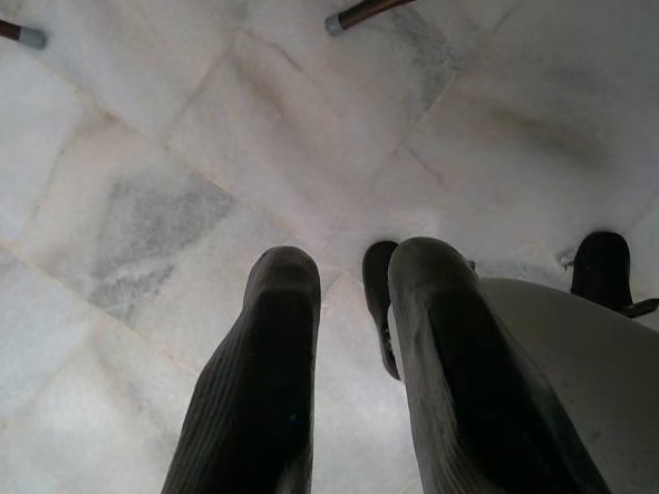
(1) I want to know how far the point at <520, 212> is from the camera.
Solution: 652 mm.
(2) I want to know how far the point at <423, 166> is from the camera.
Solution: 653 mm.
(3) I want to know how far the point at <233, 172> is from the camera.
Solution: 660 mm.
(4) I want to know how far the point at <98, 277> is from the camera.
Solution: 676 mm.
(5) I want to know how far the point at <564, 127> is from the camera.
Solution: 649 mm.
